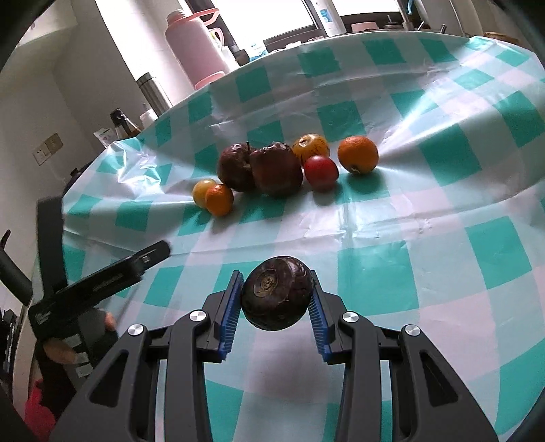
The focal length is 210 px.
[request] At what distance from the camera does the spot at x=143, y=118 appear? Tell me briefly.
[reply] Depth: 21.8 inches.
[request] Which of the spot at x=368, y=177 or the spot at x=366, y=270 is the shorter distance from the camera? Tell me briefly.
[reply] I'd say the spot at x=366, y=270.
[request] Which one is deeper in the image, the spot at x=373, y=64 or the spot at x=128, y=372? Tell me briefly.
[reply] That's the spot at x=373, y=64.
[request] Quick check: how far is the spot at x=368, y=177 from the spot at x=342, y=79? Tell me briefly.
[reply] They're about 6.4 inches apart.
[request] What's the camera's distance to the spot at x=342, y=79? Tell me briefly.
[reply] The depth is 9.4 inches.
